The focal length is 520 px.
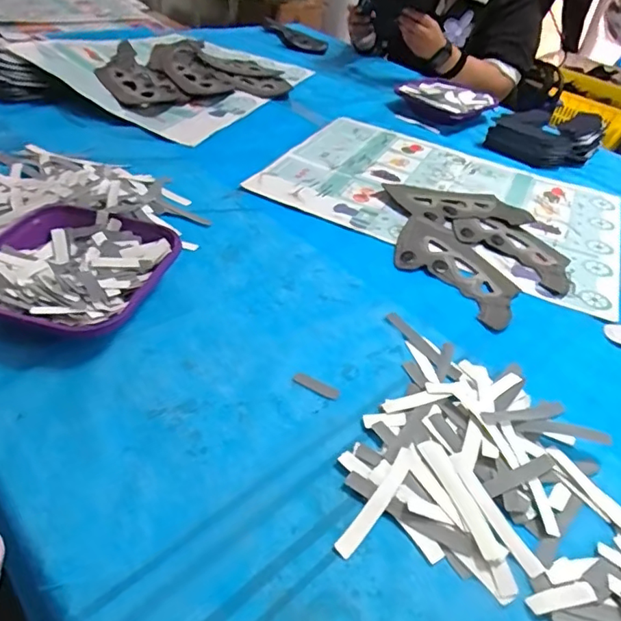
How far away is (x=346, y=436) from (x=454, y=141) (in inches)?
31.03

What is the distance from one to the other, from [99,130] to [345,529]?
743 mm

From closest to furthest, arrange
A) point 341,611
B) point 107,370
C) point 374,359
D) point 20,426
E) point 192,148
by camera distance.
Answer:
point 341,611, point 20,426, point 107,370, point 374,359, point 192,148

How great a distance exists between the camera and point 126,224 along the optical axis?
1.986 ft

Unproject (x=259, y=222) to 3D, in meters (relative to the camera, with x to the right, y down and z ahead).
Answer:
(-0.070, -0.120, 0.715)

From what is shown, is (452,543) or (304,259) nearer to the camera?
(452,543)

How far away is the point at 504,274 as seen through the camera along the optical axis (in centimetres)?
66.9

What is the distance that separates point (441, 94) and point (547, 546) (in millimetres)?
942

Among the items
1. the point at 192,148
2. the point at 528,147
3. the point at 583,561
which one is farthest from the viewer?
the point at 528,147

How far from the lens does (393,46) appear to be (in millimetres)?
1407

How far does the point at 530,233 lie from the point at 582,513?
17.72 inches

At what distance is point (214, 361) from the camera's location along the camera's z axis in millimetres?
507

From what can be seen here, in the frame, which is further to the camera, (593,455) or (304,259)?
(304,259)

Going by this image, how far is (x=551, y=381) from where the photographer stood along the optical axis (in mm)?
537

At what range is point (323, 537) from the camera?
1.281 feet

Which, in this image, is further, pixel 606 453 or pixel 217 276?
pixel 217 276

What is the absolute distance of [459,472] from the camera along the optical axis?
17.16 inches

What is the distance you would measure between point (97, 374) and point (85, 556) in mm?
165

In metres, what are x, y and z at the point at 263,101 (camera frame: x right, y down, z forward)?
(-0.094, -0.417, 1.043)

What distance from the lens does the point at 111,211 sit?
61.5 centimetres

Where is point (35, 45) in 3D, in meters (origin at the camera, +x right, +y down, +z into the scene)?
(-0.521, -0.503, 0.994)

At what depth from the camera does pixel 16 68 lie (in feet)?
3.078

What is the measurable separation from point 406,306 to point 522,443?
0.202m
